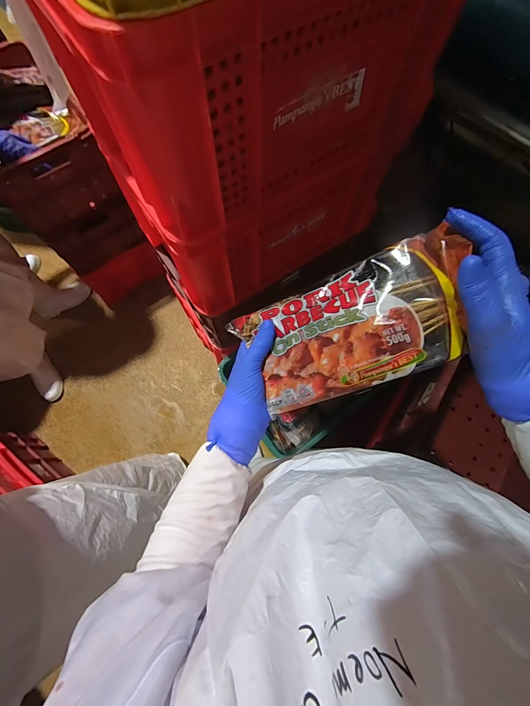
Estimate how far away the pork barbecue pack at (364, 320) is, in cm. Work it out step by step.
Endpoints: (246, 342), (466, 240)
Physical span ≈ 26.3 cm
Apparent span = √((466 − 246)² + (342 − 240)²) = 242 px
Focal length ≈ 310 px
Depth = focal length × physical span ÷ apparent span = 310 × 26.3 ÷ 242 = 33.7 cm
